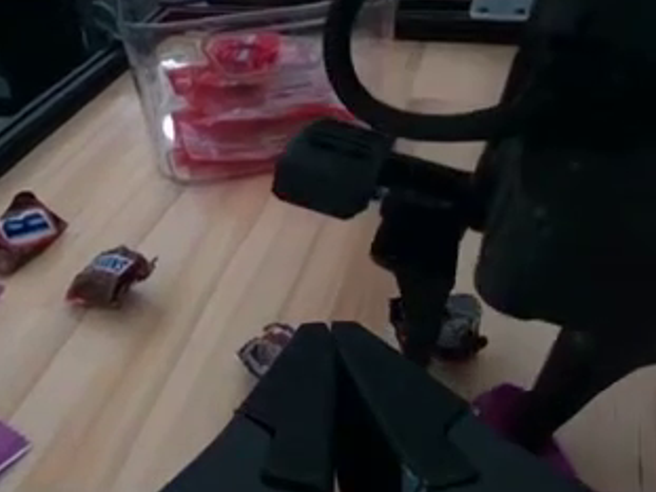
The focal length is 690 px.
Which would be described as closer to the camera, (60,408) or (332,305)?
(60,408)

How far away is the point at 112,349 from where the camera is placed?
12.18 inches

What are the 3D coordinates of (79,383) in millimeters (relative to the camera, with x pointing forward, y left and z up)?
(292, 110, -61)

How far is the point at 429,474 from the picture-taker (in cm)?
6.3

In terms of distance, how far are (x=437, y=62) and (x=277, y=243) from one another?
271 millimetres

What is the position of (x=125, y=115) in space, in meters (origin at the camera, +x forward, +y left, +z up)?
(0.510, 0.156, 0.100)

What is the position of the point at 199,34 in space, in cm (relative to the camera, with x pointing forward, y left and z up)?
(37.5, 7.2, 11.8)

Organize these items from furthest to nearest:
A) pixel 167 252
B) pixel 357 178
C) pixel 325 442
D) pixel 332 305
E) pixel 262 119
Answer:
pixel 262 119
pixel 167 252
pixel 332 305
pixel 357 178
pixel 325 442

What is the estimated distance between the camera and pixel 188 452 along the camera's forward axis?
26.4 cm

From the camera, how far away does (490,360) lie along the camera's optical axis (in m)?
0.304

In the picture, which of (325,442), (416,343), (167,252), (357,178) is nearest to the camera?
(325,442)

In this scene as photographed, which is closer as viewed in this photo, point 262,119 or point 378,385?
point 378,385

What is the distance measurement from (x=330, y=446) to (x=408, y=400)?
0.044ft

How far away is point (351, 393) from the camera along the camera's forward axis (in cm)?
8.3

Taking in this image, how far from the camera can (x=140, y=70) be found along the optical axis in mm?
388

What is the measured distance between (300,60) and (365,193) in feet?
0.705

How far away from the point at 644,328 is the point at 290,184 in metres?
0.108

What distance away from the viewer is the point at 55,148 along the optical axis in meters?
0.469

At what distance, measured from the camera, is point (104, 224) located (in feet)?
1.284

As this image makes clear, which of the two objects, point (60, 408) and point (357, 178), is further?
point (60, 408)

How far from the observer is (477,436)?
0.231 feet

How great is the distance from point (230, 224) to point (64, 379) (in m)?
0.133
